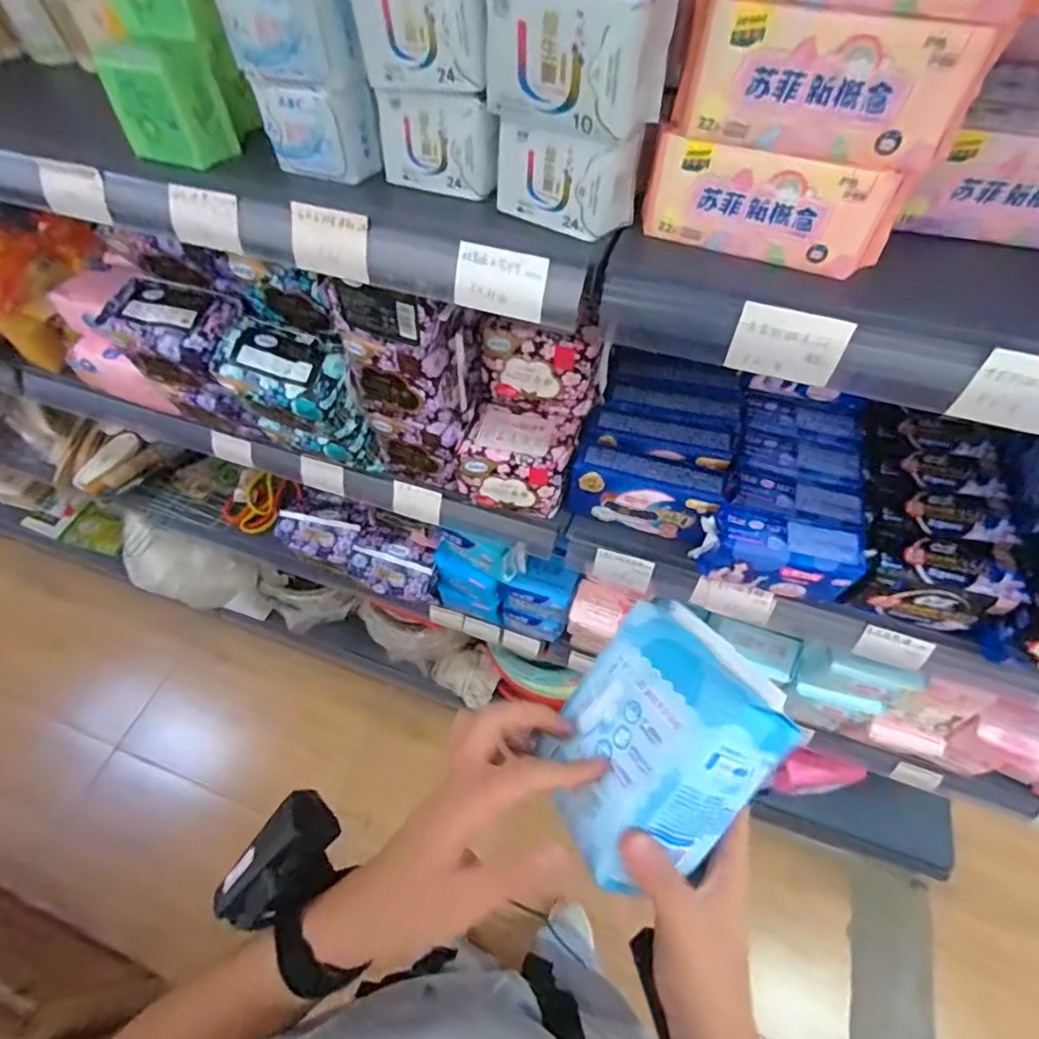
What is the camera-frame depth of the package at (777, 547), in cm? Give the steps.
Edges: (702, 529), (866, 568)
Real size across the view ~ 18.0 cm
Size in pixels = sqrt((866 - 702)**2 + (568 - 529)**2) = 169 px
Focal length ~ 560 px
Depth = focal length * real size / size in pixels = 560 * 18.0 / 169 = 59.6 cm
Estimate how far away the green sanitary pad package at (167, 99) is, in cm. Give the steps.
Edges: (143, 43), (199, 171)
Real size across the view ~ 11.2 cm
Size in pixels = sqrt((199 - 143)**2 + (171 - 43)**2) = 140 px
Depth = focal length * real size / size in pixels = 560 * 11.2 / 140 = 44.8 cm
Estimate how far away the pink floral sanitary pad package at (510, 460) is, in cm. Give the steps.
Edges: (457, 450), (567, 470)
Real size across the view ~ 13.7 cm
Size in pixels = sqrt((567 - 457)**2 + (470 - 450)**2) = 112 px
Depth = focal length * real size / size in pixels = 560 * 13.7 / 112 = 68.5 cm
